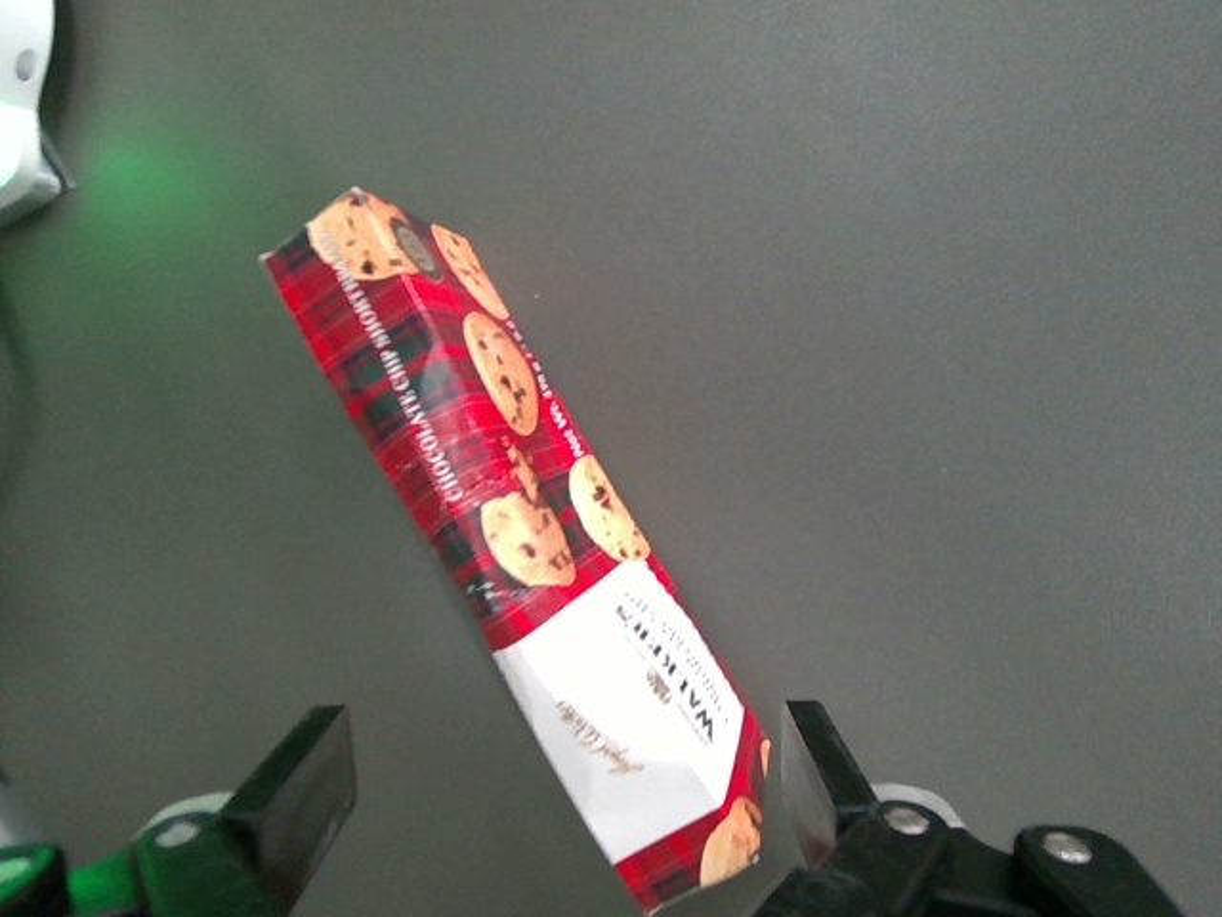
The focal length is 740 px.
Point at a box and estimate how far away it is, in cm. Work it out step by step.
Position in the image: (499, 497)
Endpoints: (328, 204), (732, 873)
Span in the image = sqrt((732 - 328)^2 + (873 - 204)^2) = 782 px
Real span: about 23.1 cm
Distance from the camera = focal length * real span / span in the image = 740 * 23.1 / 782 = 21.9 cm
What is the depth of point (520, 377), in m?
0.27
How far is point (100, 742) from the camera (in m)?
0.35
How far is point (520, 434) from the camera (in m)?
0.25
